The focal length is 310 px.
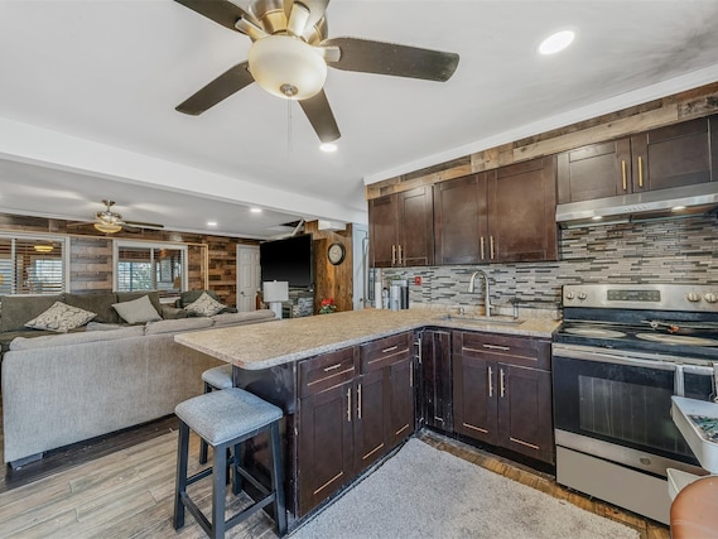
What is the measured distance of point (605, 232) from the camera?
239cm

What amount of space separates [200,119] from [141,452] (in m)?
2.55

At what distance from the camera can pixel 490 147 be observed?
2.75m

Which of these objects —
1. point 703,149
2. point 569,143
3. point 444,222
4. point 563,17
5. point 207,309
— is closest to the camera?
point 563,17

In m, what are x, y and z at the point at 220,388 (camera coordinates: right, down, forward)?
(-0.87, 0.74, 1.92)

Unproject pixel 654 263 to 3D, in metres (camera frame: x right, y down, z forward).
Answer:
(2.02, -0.04, 2.21)

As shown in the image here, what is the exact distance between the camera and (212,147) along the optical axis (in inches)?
108

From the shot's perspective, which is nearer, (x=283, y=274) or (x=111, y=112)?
(x=111, y=112)

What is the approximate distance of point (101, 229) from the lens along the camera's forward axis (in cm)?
469

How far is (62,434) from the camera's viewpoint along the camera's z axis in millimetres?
2303

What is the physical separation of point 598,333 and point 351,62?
6.82ft

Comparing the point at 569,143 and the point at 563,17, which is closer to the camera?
the point at 563,17

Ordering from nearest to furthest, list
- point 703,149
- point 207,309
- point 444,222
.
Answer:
point 703,149 → point 444,222 → point 207,309

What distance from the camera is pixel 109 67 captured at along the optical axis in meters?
1.70

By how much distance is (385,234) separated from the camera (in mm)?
3415

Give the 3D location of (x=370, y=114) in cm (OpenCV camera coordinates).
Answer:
(8, -114, 229)

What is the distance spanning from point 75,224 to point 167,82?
17.9 ft

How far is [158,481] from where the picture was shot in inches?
78.2

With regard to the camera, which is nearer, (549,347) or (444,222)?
(549,347)

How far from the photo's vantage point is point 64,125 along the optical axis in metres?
2.27

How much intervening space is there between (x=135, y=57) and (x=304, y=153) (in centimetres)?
150

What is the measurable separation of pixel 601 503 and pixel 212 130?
360 centimetres

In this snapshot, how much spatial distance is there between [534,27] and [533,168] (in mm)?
1155
